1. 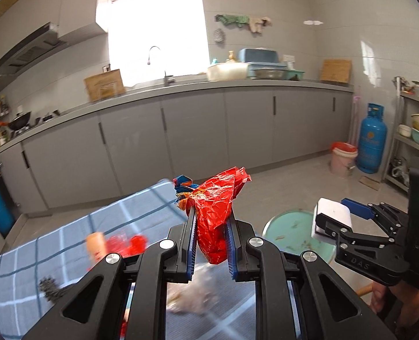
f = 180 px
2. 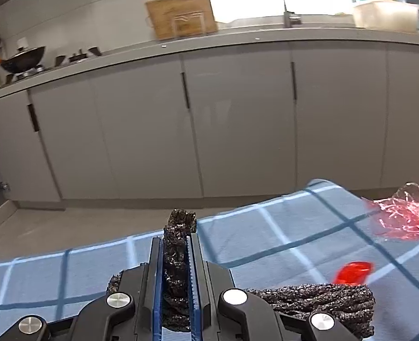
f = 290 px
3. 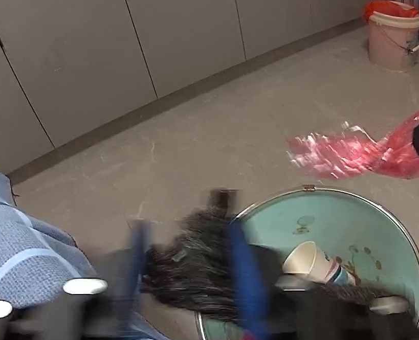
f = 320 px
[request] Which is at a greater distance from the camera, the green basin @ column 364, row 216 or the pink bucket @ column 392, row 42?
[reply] pink bucket
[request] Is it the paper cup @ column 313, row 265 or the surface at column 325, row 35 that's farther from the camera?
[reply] surface at column 325, row 35
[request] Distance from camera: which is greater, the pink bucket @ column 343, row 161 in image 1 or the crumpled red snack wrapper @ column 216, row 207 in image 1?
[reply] pink bucket
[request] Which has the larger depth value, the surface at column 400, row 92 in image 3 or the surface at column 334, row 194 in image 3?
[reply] surface at column 400, row 92 in image 3
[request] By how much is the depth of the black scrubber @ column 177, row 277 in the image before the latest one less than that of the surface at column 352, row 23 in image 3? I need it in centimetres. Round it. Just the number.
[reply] 133
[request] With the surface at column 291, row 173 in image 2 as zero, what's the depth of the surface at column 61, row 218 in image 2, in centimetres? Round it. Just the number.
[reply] 22
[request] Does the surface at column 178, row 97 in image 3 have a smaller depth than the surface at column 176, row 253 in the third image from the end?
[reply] No
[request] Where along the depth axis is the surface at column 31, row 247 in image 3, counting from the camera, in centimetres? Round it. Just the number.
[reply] 22
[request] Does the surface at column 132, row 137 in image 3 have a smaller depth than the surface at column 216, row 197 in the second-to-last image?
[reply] Yes
